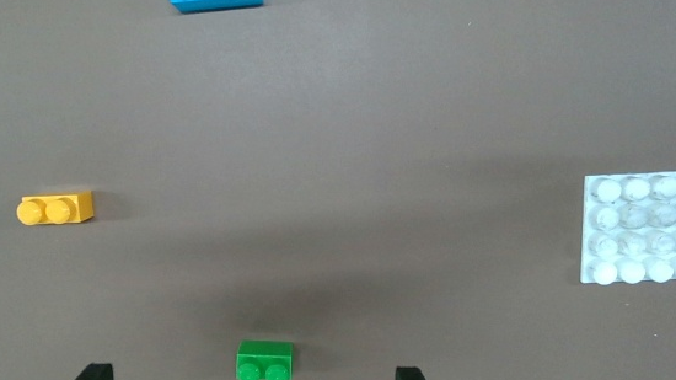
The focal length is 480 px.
Horizontal move in the image needed to bring the yellow block located at (49, 208) to the green two-stud brick located at (262, 359): right.
the on-screen vertical direction for getting the green two-stud brick located at (262, 359) to the yellow block located at (49, 208) is up
